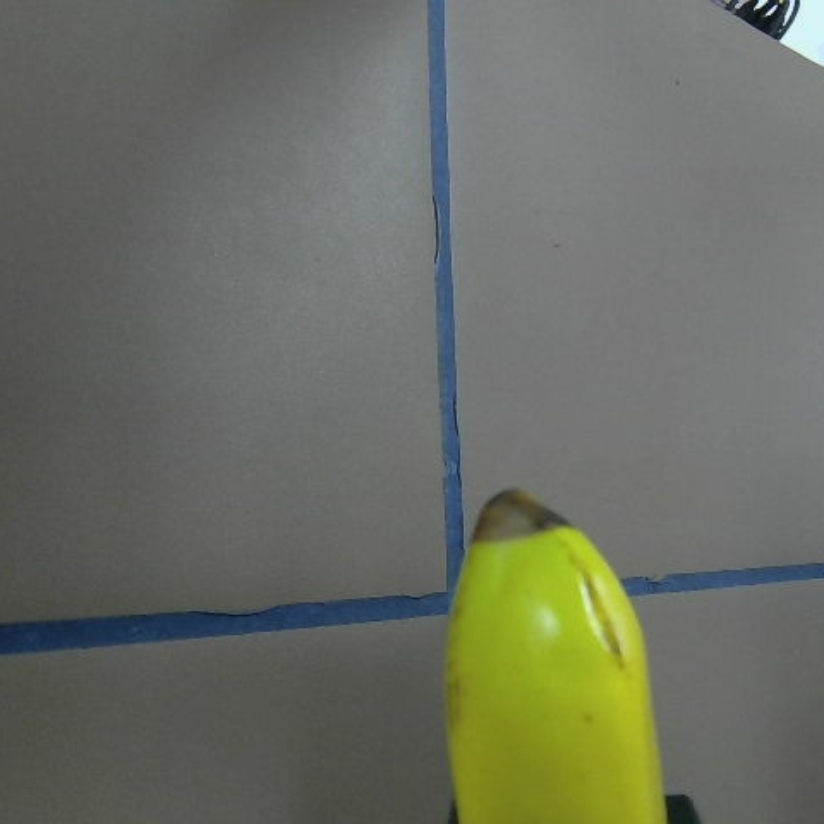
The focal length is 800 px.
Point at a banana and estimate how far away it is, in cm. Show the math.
Pixel: (553, 739)
Opposite edges: (447, 657), (644, 657)
Apparent size = 644 − 447 = 197 px
Actual size ≈ 3.1 cm
Depth = focal length × actual size ÷ apparent size = 800 × 3.1 ÷ 197 = 12.6 cm
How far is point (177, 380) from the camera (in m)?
0.306
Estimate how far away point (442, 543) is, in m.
0.364
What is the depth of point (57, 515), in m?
0.275
